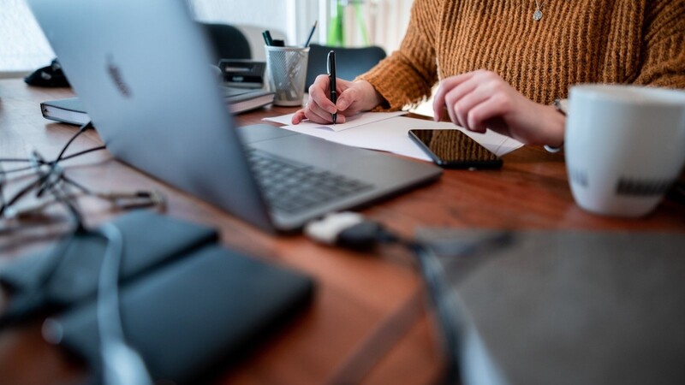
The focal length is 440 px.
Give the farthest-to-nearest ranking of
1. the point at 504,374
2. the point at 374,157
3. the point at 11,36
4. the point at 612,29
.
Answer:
the point at 11,36
the point at 612,29
the point at 374,157
the point at 504,374

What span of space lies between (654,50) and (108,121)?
861 millimetres

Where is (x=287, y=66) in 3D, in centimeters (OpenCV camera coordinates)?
(-13, -29, 100)

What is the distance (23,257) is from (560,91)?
0.91 metres

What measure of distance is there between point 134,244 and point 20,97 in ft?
3.30

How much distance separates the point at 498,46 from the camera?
0.95 metres

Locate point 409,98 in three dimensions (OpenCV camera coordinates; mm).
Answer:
(165, -230, 1078)

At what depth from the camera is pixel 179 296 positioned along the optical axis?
0.26 metres

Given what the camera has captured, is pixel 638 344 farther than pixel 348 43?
No

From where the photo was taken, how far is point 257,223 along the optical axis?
36 cm

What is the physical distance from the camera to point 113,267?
289 mm

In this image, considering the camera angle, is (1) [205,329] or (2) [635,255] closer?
(1) [205,329]

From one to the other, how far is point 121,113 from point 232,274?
0.28 metres

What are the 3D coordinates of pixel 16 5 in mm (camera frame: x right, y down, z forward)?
(-1129, -648, 1522)

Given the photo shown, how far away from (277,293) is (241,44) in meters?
1.76

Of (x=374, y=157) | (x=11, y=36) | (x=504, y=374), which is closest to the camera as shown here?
(x=504, y=374)

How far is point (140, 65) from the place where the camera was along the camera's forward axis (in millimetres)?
359

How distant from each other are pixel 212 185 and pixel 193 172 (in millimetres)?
32

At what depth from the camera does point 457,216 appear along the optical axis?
1.39 feet

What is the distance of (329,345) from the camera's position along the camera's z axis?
0.25 metres

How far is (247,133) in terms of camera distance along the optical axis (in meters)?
0.68

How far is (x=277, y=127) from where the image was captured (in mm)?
730

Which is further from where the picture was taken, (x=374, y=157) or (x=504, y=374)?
(x=374, y=157)
